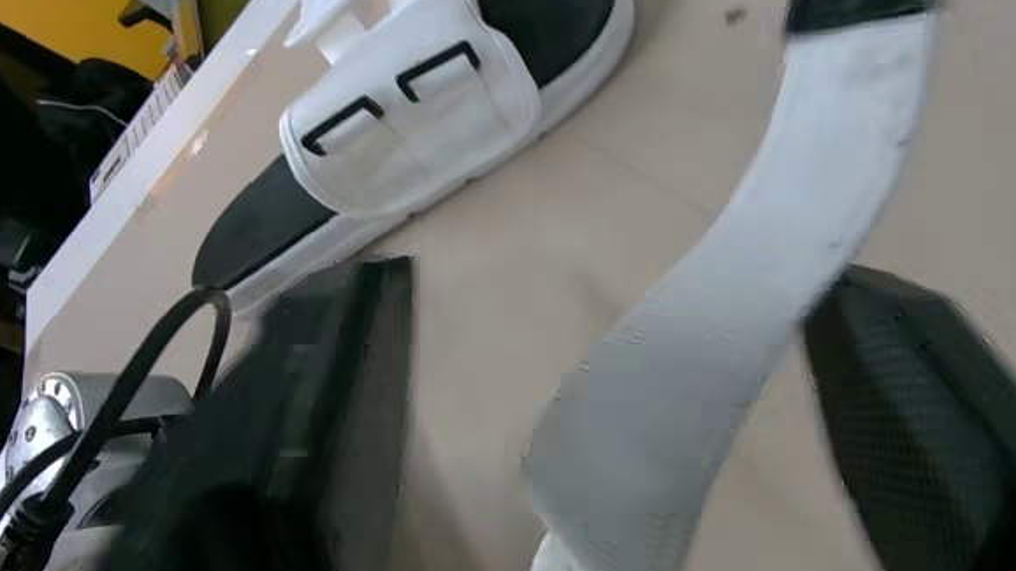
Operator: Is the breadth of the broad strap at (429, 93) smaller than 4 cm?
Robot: No.
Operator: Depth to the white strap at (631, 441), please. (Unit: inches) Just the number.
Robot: 3.0
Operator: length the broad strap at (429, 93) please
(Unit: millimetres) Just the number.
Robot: 103
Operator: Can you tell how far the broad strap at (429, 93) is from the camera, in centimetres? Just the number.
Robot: 26.3
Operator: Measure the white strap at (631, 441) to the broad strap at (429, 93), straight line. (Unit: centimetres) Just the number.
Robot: 20.6
